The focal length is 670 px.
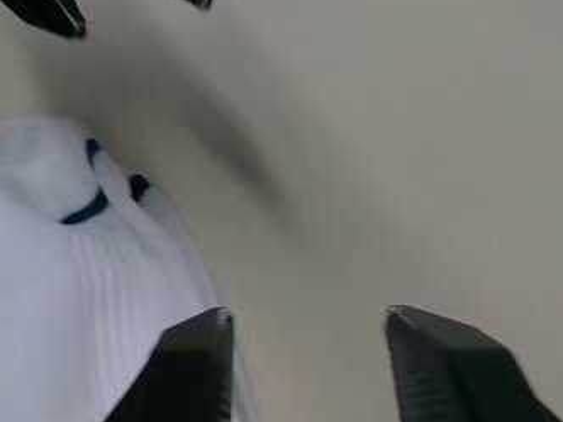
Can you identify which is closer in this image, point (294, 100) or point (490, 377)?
point (490, 377)

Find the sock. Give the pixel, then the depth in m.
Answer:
[38, 348], 0.180 m

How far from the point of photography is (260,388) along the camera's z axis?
0.17 metres

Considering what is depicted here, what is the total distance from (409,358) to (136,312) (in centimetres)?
11.5

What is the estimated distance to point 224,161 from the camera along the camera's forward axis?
0.24 meters

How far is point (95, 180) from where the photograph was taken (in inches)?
8.95

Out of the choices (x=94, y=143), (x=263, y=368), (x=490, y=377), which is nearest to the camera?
(x=490, y=377)

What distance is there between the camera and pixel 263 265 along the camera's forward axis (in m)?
0.20

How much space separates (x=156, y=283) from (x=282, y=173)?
6.3 cm

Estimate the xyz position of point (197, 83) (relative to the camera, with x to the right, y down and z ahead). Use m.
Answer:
(-0.034, -0.050, 0.268)

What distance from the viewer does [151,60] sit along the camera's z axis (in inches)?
10.96

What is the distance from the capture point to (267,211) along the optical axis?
0.22 m

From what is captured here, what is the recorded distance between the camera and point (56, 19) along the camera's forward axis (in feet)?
0.51

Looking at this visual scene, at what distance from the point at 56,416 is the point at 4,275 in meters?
0.05

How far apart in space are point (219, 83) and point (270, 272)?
0.318 ft

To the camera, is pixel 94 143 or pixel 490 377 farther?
pixel 94 143

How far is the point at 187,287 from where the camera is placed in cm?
19.6

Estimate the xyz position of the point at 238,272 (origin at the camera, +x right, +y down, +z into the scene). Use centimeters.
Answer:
(-1.4, 1.9, 20.3)
